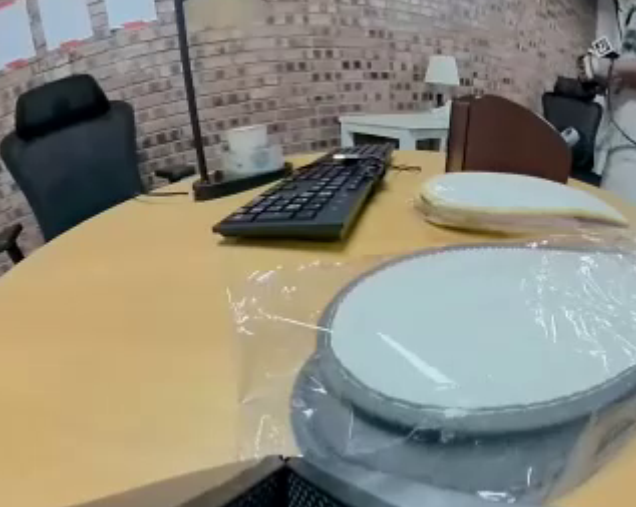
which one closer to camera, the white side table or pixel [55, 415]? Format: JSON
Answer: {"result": "pixel [55, 415]"}
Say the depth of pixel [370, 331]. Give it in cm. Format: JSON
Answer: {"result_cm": 12.8}
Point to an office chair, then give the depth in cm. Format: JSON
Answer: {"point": [71, 151], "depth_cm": 89.6}
